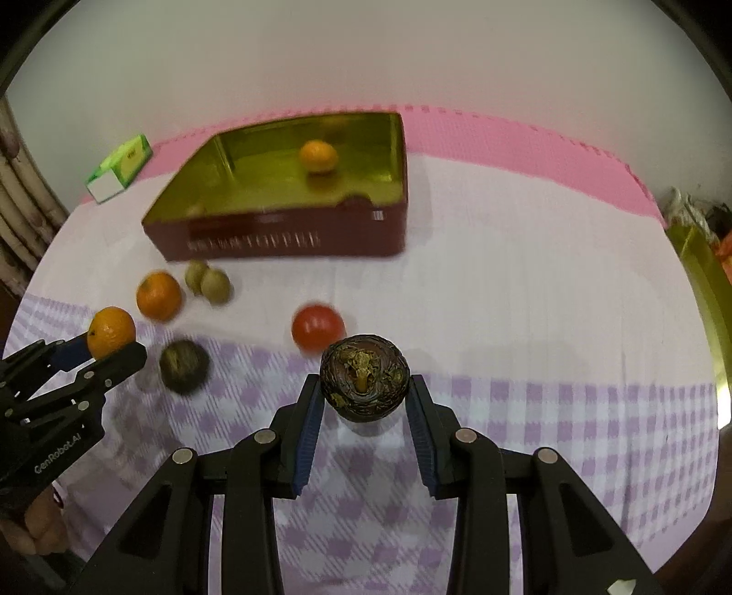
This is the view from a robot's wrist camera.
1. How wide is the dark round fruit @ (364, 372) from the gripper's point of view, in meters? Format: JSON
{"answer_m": 0.036}
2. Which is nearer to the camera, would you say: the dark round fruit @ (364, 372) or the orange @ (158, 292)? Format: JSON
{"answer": "dark round fruit"}
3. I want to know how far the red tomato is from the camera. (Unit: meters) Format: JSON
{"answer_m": 0.153}
